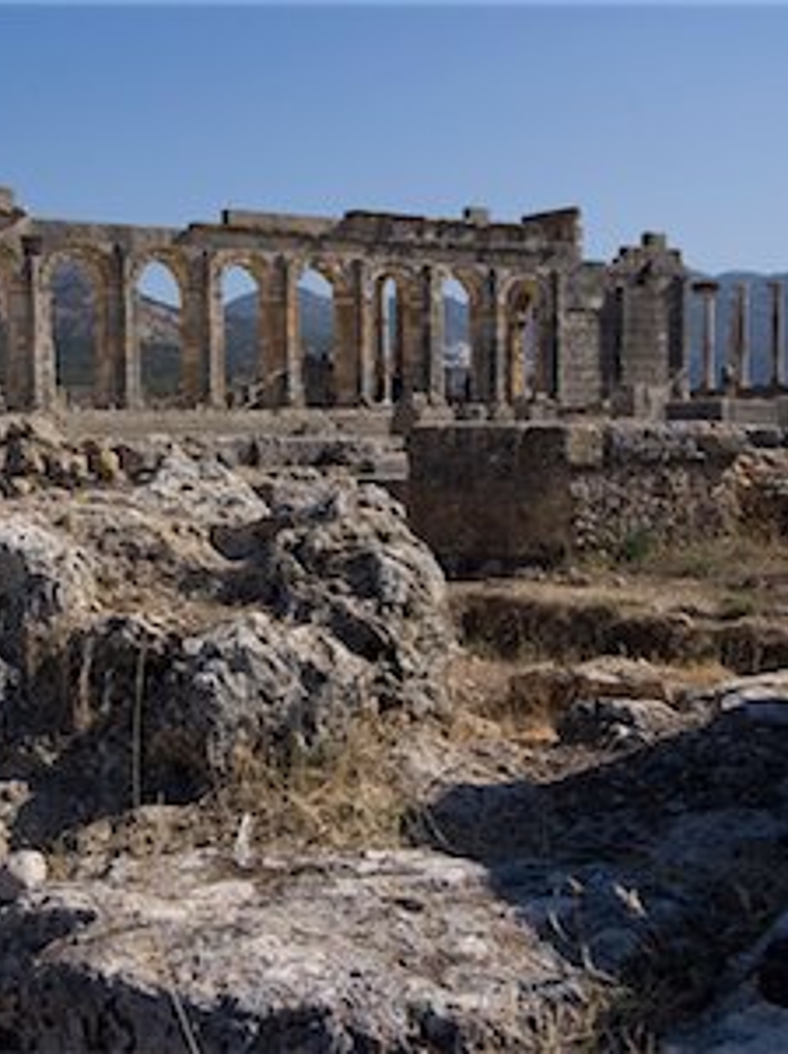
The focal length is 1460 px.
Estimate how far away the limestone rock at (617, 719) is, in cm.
387.9
